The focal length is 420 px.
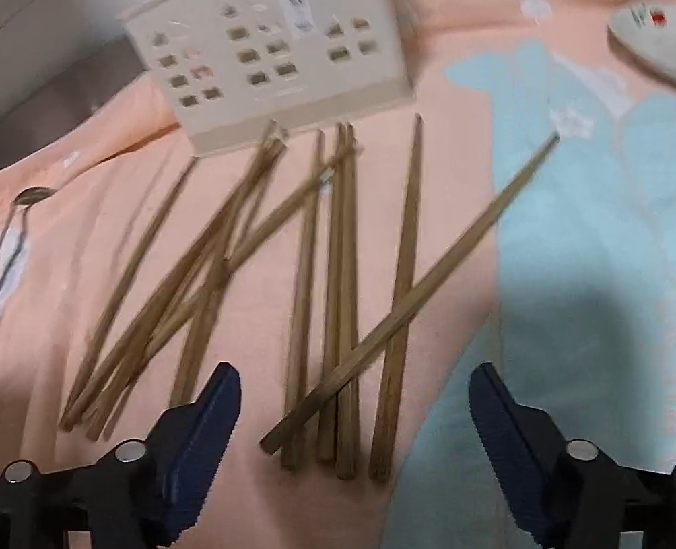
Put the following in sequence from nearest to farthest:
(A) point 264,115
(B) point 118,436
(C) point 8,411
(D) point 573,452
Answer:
(D) point 573,452 → (B) point 118,436 → (C) point 8,411 → (A) point 264,115

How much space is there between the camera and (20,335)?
25.7 centimetres

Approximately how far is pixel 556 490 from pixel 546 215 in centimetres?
16.0

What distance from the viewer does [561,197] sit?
0.646 ft

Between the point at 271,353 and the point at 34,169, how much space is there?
1.520 ft

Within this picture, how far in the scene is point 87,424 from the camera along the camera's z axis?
18.9cm

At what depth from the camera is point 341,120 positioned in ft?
0.990

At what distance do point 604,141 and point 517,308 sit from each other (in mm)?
143

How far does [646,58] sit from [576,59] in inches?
2.69

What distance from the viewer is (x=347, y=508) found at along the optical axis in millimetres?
136

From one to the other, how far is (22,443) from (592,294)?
0.329 metres

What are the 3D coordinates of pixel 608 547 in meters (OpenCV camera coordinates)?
(0.043, 0.044, 0.045)

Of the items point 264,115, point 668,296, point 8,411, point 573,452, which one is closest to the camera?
point 573,452

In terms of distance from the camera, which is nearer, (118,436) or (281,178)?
(118,436)

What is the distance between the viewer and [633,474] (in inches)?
2.52

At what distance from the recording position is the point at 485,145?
0.242 metres

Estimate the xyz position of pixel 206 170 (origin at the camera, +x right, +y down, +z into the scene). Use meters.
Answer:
(-0.106, -0.083, 0.313)

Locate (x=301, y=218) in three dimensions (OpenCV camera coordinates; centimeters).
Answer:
(-2.1, -3.3, 24.3)

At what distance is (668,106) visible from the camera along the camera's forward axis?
0.217m

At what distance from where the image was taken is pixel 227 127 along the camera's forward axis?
0.309 metres

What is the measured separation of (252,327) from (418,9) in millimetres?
330

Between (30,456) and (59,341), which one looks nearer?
(30,456)

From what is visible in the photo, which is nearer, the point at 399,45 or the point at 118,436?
the point at 118,436
